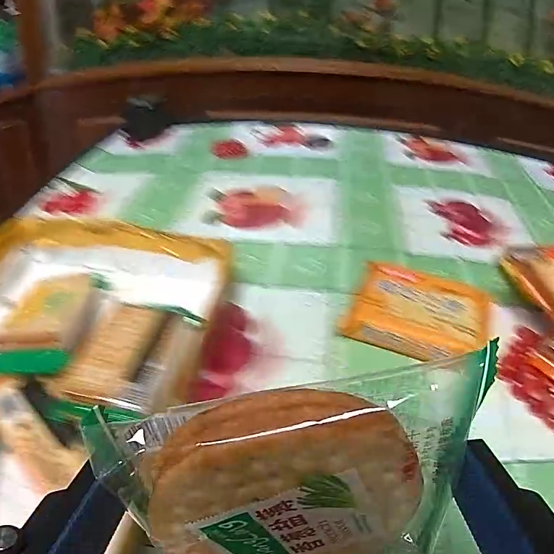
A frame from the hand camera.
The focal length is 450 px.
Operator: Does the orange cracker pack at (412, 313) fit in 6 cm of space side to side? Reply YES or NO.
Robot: NO
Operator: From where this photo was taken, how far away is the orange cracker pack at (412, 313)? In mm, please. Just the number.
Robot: 275
